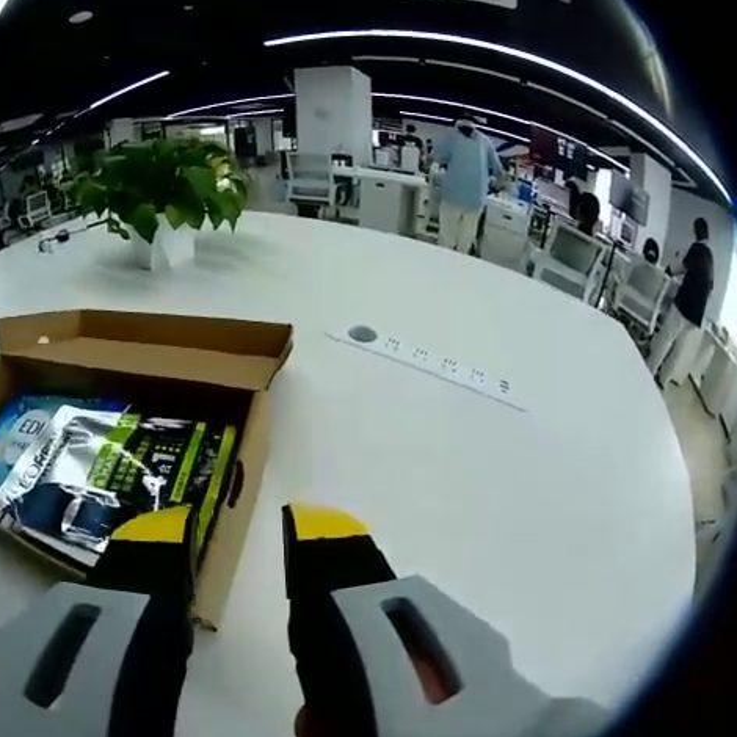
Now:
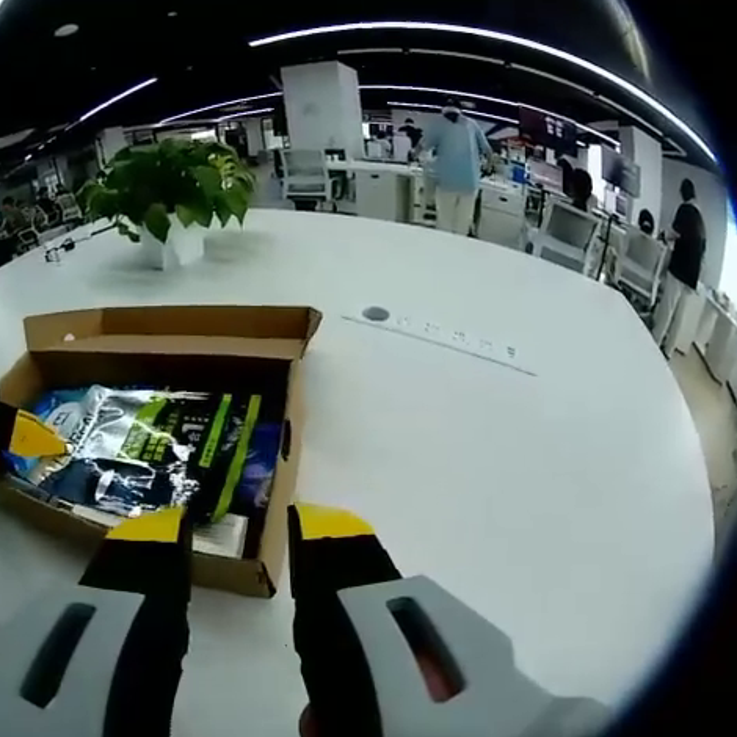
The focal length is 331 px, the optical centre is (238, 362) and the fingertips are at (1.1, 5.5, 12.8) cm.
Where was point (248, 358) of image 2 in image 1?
[213, 384]
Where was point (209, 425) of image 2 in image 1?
[181, 456]
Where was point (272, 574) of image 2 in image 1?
[210, 618]
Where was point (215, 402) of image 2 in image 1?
[189, 430]
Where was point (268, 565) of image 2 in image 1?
[203, 613]
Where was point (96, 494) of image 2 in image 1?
[62, 524]
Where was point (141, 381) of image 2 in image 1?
[112, 394]
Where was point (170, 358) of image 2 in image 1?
[133, 375]
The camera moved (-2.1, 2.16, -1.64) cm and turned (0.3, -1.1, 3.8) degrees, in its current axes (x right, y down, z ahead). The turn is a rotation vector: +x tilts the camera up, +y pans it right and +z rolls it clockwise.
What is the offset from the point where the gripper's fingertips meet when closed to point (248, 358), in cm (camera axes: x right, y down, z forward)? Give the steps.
Match in image 1: (213, 384)
Lens distortion: small
With the camera's turn undone = (213, 384) rotated by (-0.3, 1.1, -3.8) degrees = (221, 387)
Shift in y = 387 - 358 = 29 px
Pixels from centre = 387 - 362 = 25 px
Depth = (focal length · move down - pixels from centre · move ahead) / shift = (331 · 2.16 - 25 · (-1.64)) / 29 = (714.96 - (-41)) / 29 = 755.96 / 29 = 26.1 cm
Right of the camera = (x - centre x) · depth / focal length = (248 - 238) · 26.1 / 331 = 0.8 cm
Down from the camera = (y - centre y) · depth / focal length = (358 - 362) · 26.1 / 331 = -0.3 cm
From the fingertips = (right, down, depth) - fingertips = (0.8, -0.3, 26.1) - (1.1, 5.5, 12.8) = (-0.3, -5.8, 13.3) cm
Between the fingers? no
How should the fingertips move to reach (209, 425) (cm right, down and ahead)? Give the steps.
Match in image 1: (181, 456)
Lens distortion: small
With the camera's turn undone = (181, 456) rotated by (-0.3, 1.1, -3.8) degrees = (194, 461)
Shift in y = 461 - 425 = 36 px
Pixels from centre = 461 - 362 = 99 px
Depth = (focal length · move down - pixels from centre · move ahead) / shift = (331 · 2.16 - 99 · (-1.64)) / 36 = (714.96 - (-162.36)) / 36 = 877.32 / 36 = 24.4 cm
Right of the camera = (x - centre x) · depth / focal length = (209 - 238) · 24.4 / 331 = -2.1 cm
Down from the camera = (y - centre y) · depth / focal length = (425 - 362) · 24.4 / 331 = 4.6 cm
From the fingertips = (right, down, depth) - fingertips = (-2.1, 4.6, 24.4) - (1.1, 5.5, 12.8) = (-3.2, -0.9, 11.6) cm
Between the fingers? no
